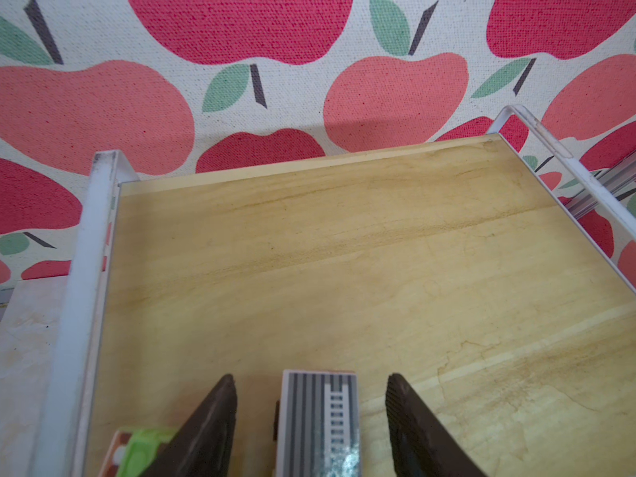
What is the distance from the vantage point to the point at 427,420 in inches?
2.84

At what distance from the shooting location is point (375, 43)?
0.27 m

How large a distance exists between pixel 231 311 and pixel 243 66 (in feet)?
0.76

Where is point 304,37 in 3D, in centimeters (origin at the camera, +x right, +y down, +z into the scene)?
(-1.3, -17.8, 24.9)

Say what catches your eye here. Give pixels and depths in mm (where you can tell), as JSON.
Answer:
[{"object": "shelves", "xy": [350, 247], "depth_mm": 157}, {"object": "green-bodied truck", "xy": [140, 452]}, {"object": "grey striped roof", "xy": [321, 417], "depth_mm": 81}]

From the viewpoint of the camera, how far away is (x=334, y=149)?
1.200ft

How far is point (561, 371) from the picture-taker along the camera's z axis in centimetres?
13.5

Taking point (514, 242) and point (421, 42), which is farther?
point (421, 42)

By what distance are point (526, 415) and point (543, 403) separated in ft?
0.04

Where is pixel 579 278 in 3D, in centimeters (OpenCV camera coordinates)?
(15.6, 2.2, 16.3)

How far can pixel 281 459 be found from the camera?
7.6cm

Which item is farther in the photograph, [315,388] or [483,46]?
[483,46]

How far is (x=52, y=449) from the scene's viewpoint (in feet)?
0.28

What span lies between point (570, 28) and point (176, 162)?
479 mm

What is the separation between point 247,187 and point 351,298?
3.64 inches

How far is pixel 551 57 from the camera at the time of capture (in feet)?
1.07

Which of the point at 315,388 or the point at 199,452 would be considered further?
the point at 315,388

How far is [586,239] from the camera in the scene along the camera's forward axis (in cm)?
17.8
